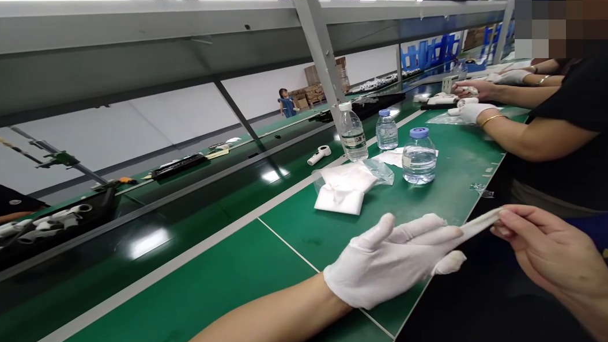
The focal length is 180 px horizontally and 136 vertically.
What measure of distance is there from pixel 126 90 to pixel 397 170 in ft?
3.59

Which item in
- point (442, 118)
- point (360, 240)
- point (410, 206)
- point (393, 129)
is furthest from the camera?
point (442, 118)

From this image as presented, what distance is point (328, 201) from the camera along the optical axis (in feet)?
1.28

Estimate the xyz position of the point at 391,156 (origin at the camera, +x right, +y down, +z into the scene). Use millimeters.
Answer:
(268, -58, 534)

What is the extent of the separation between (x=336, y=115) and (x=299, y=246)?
451mm

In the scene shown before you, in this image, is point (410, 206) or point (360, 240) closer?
point (360, 240)

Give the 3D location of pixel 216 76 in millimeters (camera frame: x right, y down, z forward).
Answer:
(-454, -651, 970)

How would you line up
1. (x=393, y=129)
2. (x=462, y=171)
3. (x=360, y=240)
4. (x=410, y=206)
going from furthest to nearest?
(x=393, y=129)
(x=462, y=171)
(x=410, y=206)
(x=360, y=240)

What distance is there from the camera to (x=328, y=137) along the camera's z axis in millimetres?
1102

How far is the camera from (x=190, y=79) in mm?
921

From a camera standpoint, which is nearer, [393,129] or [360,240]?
[360,240]

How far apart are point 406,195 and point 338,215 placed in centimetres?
16.2

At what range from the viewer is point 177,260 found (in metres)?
0.41

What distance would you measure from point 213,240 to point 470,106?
875 millimetres

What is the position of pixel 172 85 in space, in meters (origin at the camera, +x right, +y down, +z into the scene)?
(-0.621, -0.541, 0.900)

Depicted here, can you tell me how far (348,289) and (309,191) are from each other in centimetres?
32.4

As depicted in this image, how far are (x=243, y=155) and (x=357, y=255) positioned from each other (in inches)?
42.77

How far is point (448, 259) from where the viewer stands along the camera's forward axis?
0.596 ft

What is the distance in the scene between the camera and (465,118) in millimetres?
540

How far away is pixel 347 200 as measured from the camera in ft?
1.21

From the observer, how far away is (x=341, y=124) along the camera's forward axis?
0.51 m

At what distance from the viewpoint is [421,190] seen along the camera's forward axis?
1.252ft
